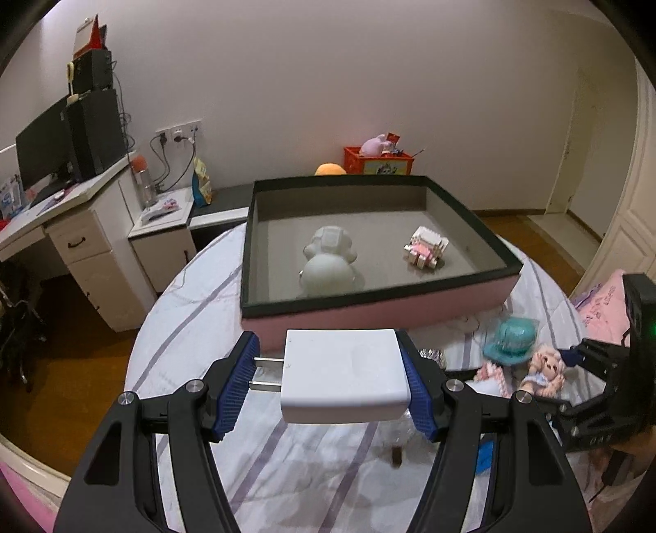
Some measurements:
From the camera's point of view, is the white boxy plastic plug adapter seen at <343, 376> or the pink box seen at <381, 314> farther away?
the pink box
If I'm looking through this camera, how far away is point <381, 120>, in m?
1.217 m
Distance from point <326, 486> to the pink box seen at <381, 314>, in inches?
5.5 in
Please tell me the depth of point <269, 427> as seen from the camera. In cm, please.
15.3 cm
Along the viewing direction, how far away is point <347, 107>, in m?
1.131 m
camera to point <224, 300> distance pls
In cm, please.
24.5 cm
